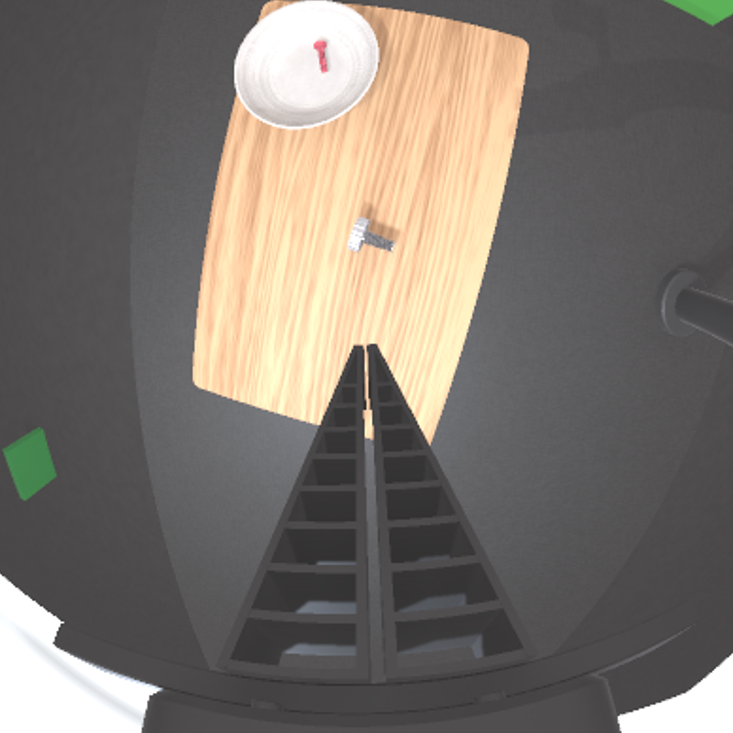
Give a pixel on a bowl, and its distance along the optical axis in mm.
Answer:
(293, 67), 351 mm

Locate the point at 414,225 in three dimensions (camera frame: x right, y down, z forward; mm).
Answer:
(55, -157, 411)

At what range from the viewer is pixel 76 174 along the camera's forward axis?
1.12 m

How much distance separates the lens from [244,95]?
34.5 centimetres

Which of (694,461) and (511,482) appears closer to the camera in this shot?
(511,482)

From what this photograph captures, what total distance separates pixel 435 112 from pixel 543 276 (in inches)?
9.03

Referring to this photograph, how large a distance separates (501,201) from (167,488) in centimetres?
68.9

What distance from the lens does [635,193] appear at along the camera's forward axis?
1.189 feet

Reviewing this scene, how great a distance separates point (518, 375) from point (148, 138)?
588 millimetres

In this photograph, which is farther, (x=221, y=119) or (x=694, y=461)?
(x=694, y=461)

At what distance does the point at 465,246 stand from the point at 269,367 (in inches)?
11.35

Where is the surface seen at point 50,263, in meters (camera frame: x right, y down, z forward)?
(-1.415, -0.397, 1.270)

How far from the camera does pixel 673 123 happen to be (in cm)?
31.7

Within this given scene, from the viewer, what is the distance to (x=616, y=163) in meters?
0.35

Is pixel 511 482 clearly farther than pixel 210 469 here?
No

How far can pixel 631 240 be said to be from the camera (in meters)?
0.38

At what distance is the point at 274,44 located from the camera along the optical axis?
13.18 inches

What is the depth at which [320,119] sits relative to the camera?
354 millimetres

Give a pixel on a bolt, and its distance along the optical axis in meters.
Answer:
(369,238), 0.400 meters
